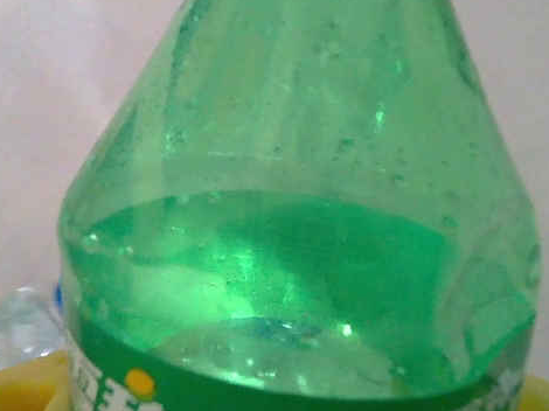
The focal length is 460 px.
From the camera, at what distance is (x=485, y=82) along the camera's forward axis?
193 mm

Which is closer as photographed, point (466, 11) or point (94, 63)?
point (466, 11)

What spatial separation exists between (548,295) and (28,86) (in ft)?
1.22

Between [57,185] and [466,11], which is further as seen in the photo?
[57,185]

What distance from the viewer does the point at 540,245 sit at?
0.18 m

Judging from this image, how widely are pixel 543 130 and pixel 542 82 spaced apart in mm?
19

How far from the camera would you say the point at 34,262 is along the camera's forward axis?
33.4 cm

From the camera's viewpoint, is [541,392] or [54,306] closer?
[541,392]

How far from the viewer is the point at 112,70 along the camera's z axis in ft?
1.01

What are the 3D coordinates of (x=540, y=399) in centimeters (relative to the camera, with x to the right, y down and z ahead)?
(4.0, 2.9, 7.0)

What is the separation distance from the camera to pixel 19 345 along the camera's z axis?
0.862 ft

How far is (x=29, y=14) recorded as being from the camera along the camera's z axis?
361 millimetres

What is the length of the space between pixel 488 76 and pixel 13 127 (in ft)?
1.13

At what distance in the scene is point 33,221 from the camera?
13.35 inches

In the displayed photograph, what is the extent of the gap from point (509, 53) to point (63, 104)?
0.29 m

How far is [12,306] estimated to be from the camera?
0.27 meters

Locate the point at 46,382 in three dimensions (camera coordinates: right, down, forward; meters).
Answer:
(-0.037, 0.028, 0.072)
